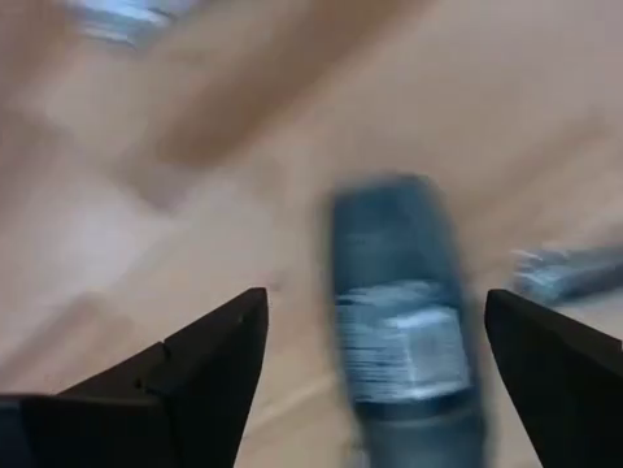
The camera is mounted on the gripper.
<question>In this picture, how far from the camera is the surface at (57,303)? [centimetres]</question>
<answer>14 cm.</answer>
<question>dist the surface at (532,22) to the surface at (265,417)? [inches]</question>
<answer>6 in.</answer>
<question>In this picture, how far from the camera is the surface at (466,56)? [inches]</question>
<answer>4 in.</answer>
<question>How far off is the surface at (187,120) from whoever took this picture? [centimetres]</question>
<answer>11 cm.</answer>
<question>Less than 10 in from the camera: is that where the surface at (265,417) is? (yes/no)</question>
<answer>Yes.</answer>
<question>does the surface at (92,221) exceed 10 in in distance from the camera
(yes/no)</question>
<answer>No.</answer>
